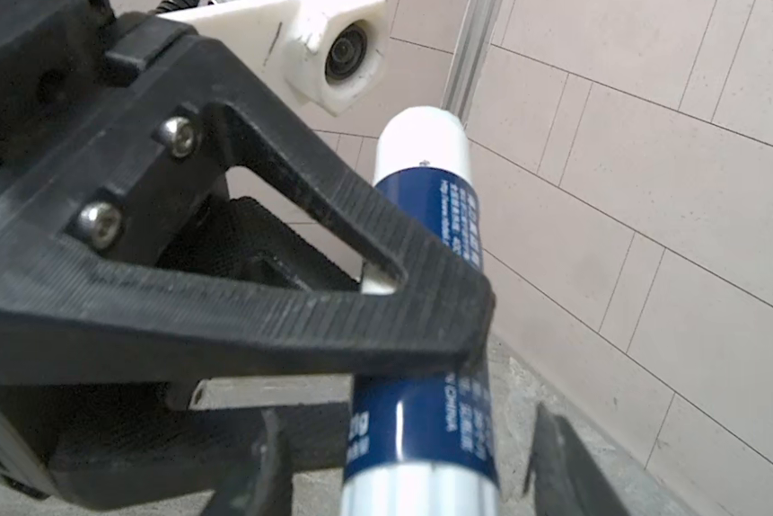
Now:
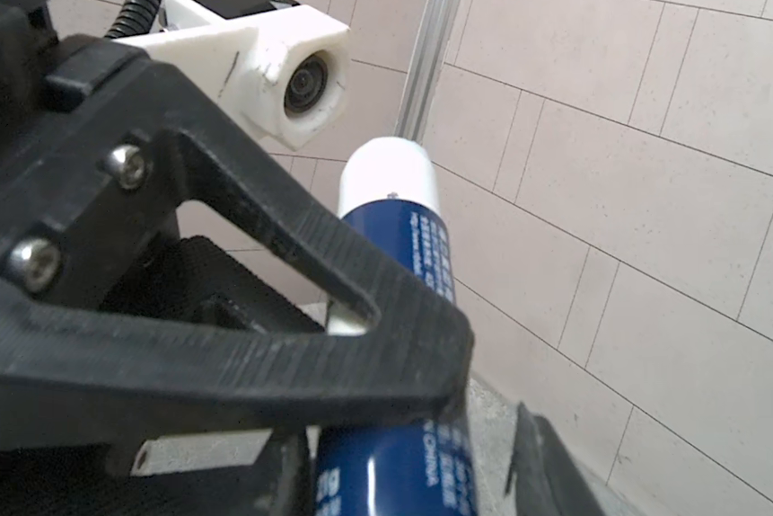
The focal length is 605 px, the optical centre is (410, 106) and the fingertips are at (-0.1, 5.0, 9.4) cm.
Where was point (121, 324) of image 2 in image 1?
[175, 280]
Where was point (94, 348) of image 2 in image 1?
[152, 299]
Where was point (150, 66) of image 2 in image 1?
[198, 42]
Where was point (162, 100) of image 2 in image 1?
[210, 74]
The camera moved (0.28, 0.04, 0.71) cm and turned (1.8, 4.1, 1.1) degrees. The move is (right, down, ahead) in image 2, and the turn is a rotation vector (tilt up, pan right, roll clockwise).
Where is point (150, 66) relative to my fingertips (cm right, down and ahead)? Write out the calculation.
Same point in image 1: (198, 42)
Lens distortion: small
With the camera's turn undone = (198, 42) rotated by (-1.8, -4.1, -1.1) degrees = (148, 64)
Shift in x = 148 − 150 = -2 px, too small to triangulate
Depth ≈ 11.7 cm
Right of the camera = (x − centre x) × depth ÷ focal length = (150 − 410) × 11.7 ÷ 605 = -5.0 cm
Down from the camera = (y − centre y) × depth ÷ focal length = (66 − 106) × 11.7 ÷ 605 = -0.8 cm
Offset = (right, down, depth) − fingertips = (-5.0, -0.8, 11.7) − (-0.1, 5.0, 9.4) = (-4.9, -5.8, 2.3) cm
Would the fingertips close on that exact spot? no
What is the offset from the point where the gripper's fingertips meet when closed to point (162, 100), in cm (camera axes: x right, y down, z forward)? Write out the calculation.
Same point in image 1: (210, 74)
Lens distortion: small
With the camera's turn undone = (210, 74) rotated by (-1.8, -4.1, -1.1) degrees = (161, 97)
Shift in y = 97 − 100 = -3 px, too small to triangulate
Depth ≈ 11.3 cm
Right of the camera = (x − centre x) × depth ÷ focal length = (162 − 410) × 11.3 ÷ 605 = -4.6 cm
Down from the camera = (y − centre y) × depth ÷ focal length = (100 − 106) × 11.3 ÷ 605 = -0.1 cm
Offset = (right, down, depth) − fingertips = (-4.6, -0.1, 11.3) − (-0.1, 5.0, 9.4) = (-4.5, -5.1, 1.9) cm
Would the fingertips close on that exact spot? no
